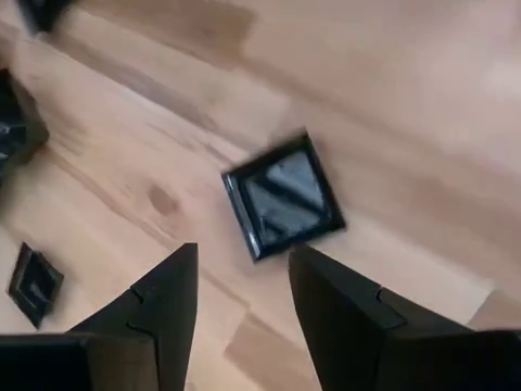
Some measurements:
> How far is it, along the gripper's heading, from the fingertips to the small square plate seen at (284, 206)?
About 10.6 centimetres, forward only.
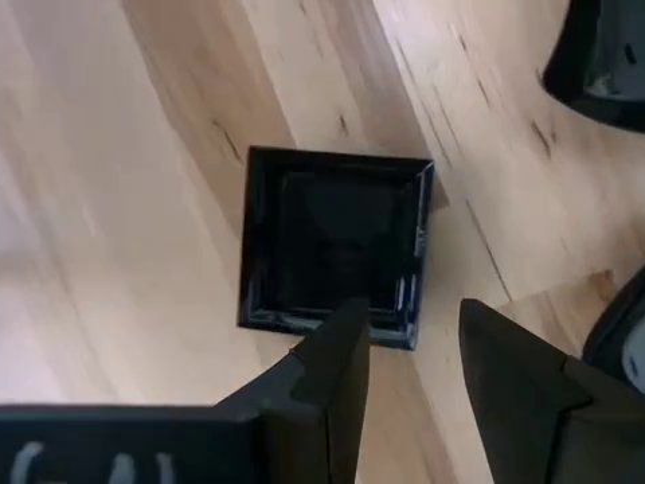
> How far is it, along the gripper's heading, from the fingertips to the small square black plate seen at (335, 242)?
About 4.6 centimetres, forward only.
